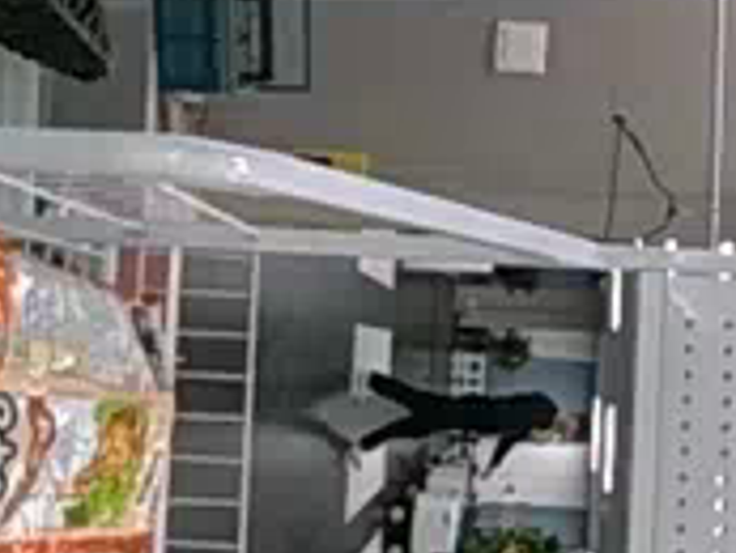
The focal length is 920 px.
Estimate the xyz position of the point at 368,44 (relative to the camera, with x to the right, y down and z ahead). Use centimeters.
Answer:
(0.9, -56.9, 231.7)

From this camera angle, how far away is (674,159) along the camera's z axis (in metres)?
2.174

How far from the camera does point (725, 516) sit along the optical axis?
0.556 m

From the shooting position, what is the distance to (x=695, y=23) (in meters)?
2.182

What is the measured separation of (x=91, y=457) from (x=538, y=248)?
0.854 ft

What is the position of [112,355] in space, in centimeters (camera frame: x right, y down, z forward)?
(-13.2, 4.2, 50.2)

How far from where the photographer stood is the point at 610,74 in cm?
221.2

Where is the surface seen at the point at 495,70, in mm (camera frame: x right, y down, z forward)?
(319, -504, 2260)

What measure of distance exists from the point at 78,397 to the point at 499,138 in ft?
6.205

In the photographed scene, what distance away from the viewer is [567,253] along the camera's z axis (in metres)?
0.543

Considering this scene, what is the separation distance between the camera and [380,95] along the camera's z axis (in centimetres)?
230.3

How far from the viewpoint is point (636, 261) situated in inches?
22.50

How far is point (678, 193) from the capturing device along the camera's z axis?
2167 mm

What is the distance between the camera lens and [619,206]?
2.187 m

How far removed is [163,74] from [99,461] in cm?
146.0
